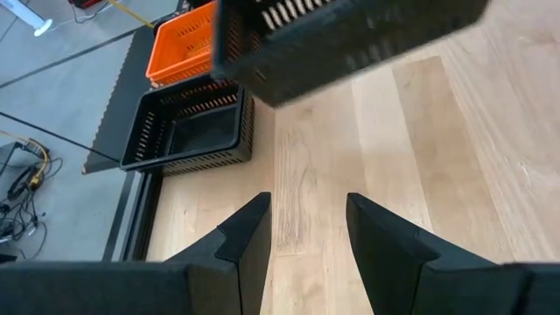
Cropping away the half of the image with the part of the orange basket at (181, 52), which half would be kept, right or left?
Options: right | left
Answer:
right
Which half of the photo should I crop off to keep the part of the orange basket at (181, 52), left or right?
Options: right | left
Answer:
right
